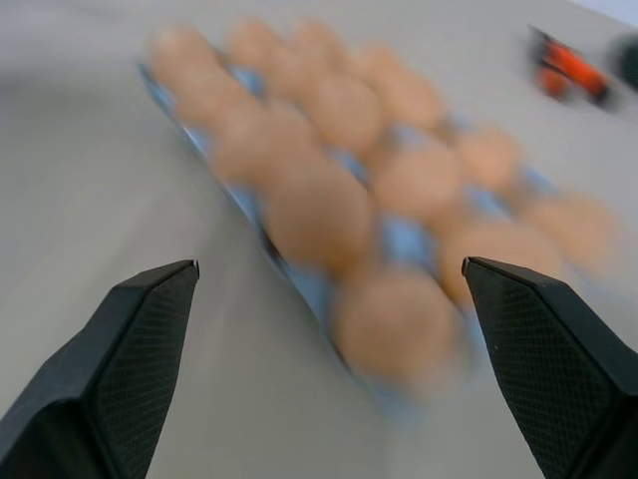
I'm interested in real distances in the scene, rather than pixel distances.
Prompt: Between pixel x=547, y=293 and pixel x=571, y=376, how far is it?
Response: 0.015 m

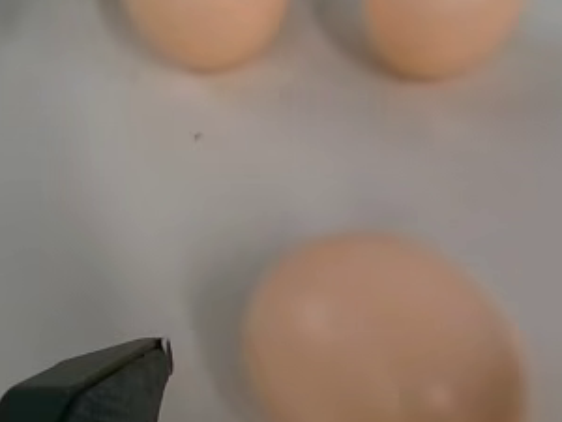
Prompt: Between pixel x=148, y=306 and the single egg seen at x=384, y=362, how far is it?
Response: 0.047 m

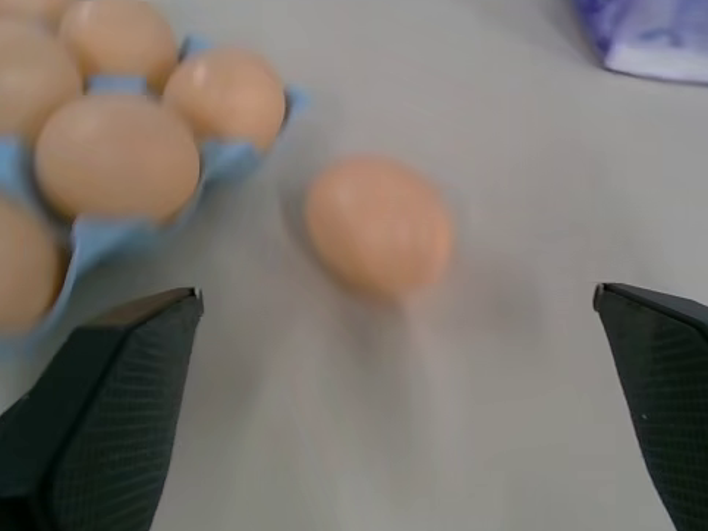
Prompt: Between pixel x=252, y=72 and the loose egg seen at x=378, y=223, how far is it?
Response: 0.076 m

